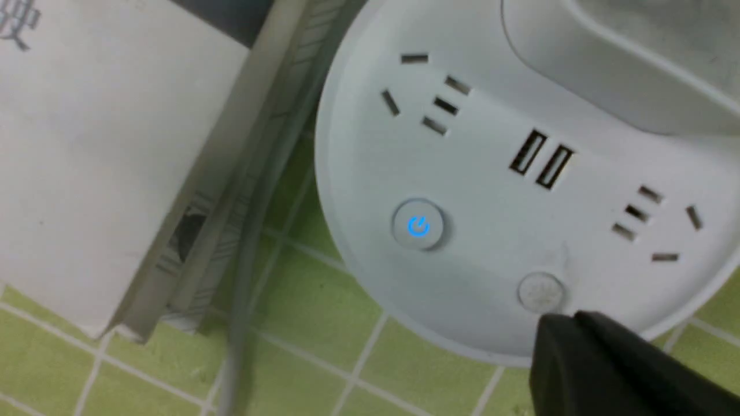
> dist the plain round button near x=540, y=290 to the glowing blue icon near x=418, y=225? Answer in a sentence.
The straight-line distance between the plain round button near x=540, y=290 and the glowing blue icon near x=418, y=225 is 1.6 inches.
> Work out how far the surface at x=618, y=149 is from the camera's viewpoint. Answer in a sentence.
The surface at x=618, y=149 lies at roughly 5.8 inches from the camera.
> Compute the depth of the plain round button near x=540, y=290 in camera coordinates. Answer in a sentence.
In this image, the depth of the plain round button near x=540, y=290 is roughly 6.2 inches.
> Based on this photo, what's the distance between the surface at x=160, y=164 and the surface at x=459, y=92? Reply in plain English.
Straight-line distance, the surface at x=160, y=164 to the surface at x=459, y=92: 3.5 inches.
> depth from camera for the glowing blue icon near x=418, y=225
Answer in a sentence.
Along the camera's viewing axis, the glowing blue icon near x=418, y=225 is 6.1 inches out.
> For the log: distance between the surface at x=546, y=188 and the surface at x=618, y=149? Answer in a sentence.
From the surface at x=546, y=188 to the surface at x=618, y=149 it is 0.9 inches.
> How far into the scene is the surface at x=160, y=164, counting from the camera? Answer in a sentence.
The surface at x=160, y=164 sits 6.0 inches from the camera.
